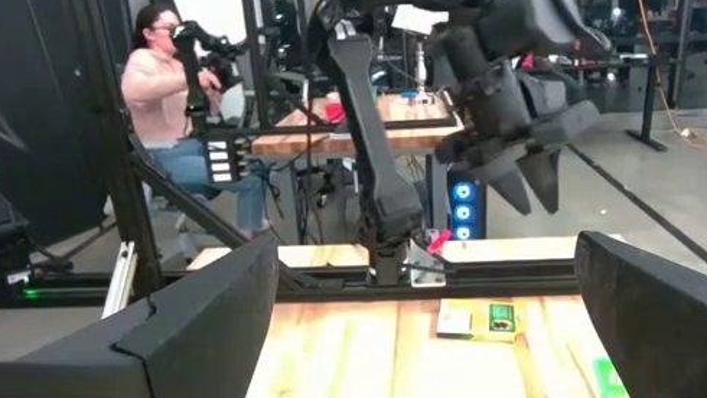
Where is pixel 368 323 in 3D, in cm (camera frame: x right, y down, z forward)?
(2.2, 16.7, 64.0)

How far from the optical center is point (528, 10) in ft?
1.233

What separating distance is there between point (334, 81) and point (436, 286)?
0.327 meters

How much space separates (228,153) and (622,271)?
1923mm

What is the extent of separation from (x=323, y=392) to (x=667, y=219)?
2810mm

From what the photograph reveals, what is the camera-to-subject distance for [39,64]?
9.592 feet

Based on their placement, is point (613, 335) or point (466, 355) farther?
point (466, 355)

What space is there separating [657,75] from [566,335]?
14.523ft

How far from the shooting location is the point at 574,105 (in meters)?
0.396

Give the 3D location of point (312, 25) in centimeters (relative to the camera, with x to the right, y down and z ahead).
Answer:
(-5.7, -24.4, 66.0)

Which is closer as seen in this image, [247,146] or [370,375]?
[370,375]

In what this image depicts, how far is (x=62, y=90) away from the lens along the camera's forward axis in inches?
120.42

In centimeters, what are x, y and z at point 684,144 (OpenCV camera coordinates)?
(290.6, -47.2, 386.8)

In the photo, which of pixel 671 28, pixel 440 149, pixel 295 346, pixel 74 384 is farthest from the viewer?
pixel 671 28

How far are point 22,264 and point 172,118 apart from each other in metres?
1.299

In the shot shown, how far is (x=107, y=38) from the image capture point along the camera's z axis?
62.8cm

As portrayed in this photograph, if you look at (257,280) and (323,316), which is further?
(323,316)

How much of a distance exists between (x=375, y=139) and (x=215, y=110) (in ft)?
4.697

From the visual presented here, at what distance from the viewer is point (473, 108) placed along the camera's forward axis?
45.1cm

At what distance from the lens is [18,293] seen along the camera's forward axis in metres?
0.786

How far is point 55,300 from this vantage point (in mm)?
783

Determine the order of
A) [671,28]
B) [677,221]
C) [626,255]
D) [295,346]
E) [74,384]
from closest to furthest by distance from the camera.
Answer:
[74,384] → [626,255] → [295,346] → [677,221] → [671,28]

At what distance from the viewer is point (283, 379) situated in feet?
1.827
